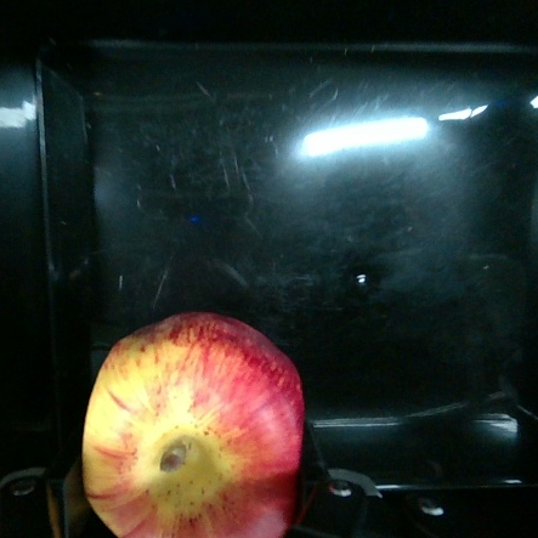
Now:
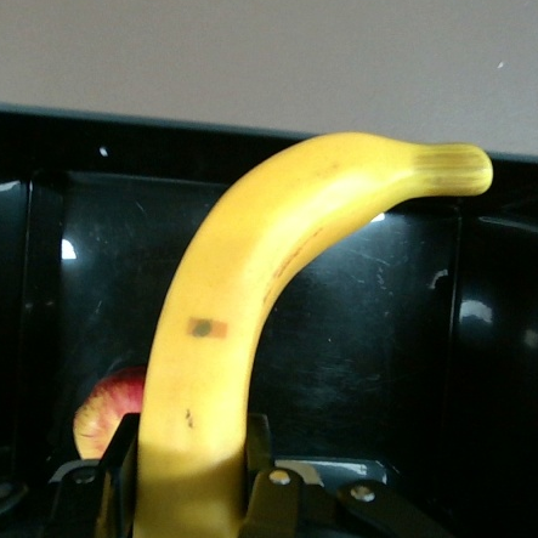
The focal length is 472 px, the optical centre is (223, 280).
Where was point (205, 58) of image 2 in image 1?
out of view
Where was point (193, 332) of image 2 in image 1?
moved
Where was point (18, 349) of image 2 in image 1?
[50, 312]
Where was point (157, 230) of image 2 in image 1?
[231, 123]
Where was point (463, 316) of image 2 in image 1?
out of view
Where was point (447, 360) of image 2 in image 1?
out of view
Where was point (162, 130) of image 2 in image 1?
out of view
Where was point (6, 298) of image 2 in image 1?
[24, 241]
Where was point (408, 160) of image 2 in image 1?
out of view
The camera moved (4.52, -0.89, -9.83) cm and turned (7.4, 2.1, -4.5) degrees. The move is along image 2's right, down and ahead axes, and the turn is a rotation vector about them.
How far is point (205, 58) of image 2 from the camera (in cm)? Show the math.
In image 1: out of view, so can't triangulate
Estimated depth ≈ 32.1 cm
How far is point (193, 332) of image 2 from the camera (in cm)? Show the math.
In image 1: it moved, so can't triangulate
Estimated depth ≈ 13.6 cm
